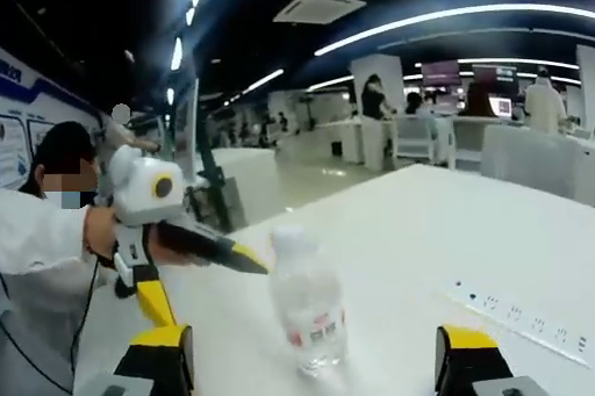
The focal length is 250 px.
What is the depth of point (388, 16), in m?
2.838
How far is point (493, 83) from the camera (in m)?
1.977
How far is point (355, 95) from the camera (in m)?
4.883
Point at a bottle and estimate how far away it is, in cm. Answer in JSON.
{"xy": [303, 283], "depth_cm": 17.3}
